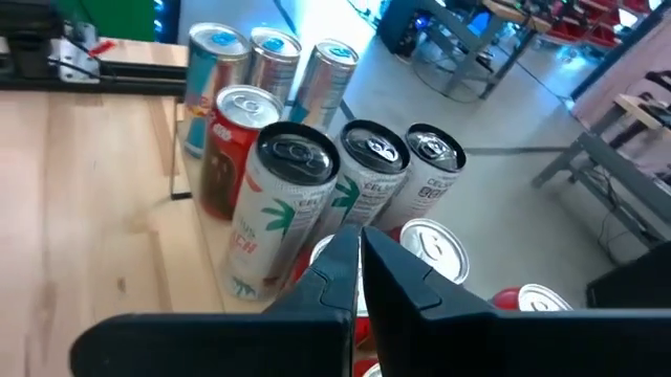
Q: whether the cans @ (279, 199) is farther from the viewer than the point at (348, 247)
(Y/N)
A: Y
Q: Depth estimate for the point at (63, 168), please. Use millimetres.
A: 474
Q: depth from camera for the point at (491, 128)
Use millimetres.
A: 3169
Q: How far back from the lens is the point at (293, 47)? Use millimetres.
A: 346
